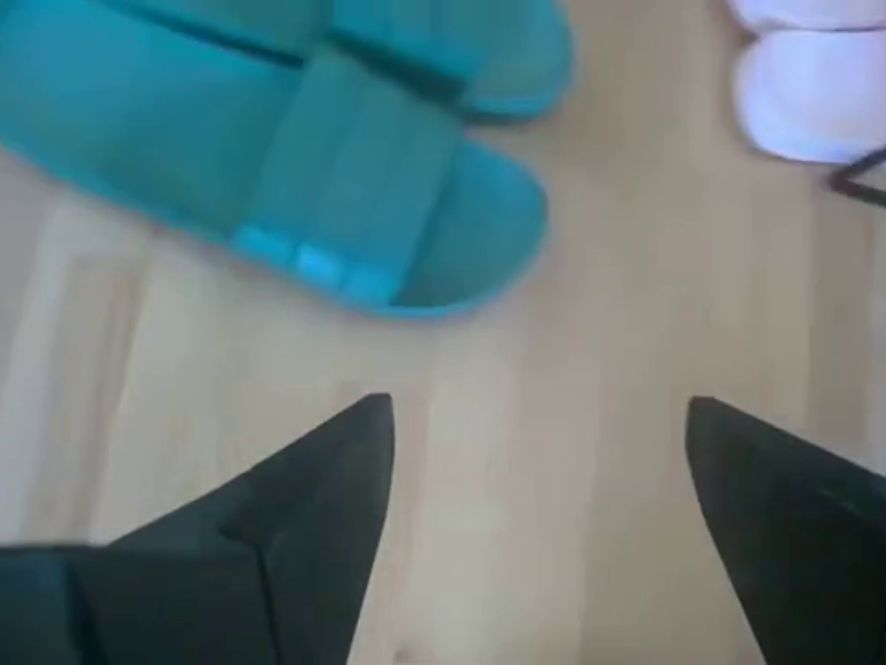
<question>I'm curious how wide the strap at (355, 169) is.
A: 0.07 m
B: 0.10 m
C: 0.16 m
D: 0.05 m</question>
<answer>A</answer>
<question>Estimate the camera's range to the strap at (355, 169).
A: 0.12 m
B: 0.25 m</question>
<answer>B</answer>
